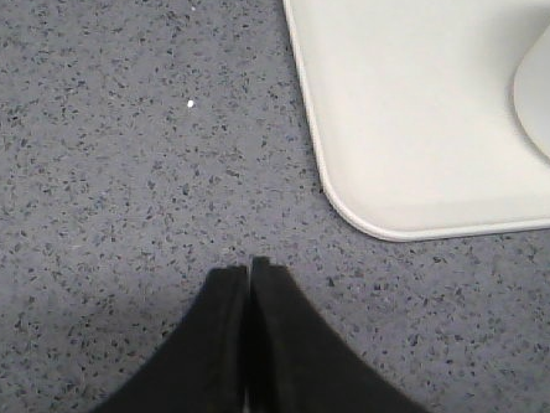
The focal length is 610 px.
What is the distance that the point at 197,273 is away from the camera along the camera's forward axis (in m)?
0.259

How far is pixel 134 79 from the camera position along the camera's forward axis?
0.294 meters

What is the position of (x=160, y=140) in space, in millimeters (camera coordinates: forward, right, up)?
(282, -54, 31)

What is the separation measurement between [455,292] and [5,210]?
19.7 cm

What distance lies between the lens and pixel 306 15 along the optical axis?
32.4 cm

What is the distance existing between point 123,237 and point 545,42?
0.213 m

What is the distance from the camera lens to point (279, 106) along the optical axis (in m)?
0.300

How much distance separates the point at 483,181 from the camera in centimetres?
29.7

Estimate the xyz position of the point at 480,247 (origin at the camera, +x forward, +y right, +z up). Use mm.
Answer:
(284, 93, -18)

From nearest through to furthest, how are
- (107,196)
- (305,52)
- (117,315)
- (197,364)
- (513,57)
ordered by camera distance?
1. (197,364)
2. (117,315)
3. (107,196)
4. (305,52)
5. (513,57)

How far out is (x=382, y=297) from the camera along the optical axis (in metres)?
0.267

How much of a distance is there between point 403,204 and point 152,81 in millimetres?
134

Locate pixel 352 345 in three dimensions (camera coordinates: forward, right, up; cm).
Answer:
(25.7, 3.2, -5.7)

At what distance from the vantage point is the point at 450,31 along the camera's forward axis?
13.15 inches

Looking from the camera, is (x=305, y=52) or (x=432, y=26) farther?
(x=432, y=26)

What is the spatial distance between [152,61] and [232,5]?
0.186ft

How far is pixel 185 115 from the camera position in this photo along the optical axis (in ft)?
0.949

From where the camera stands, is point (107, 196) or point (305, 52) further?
point (305, 52)

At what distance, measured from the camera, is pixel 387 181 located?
28.9 cm

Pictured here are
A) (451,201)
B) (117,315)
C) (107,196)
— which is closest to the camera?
(117,315)

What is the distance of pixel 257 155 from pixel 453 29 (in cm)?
13.9

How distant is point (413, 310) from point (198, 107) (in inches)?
5.34

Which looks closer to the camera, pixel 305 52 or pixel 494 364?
pixel 494 364
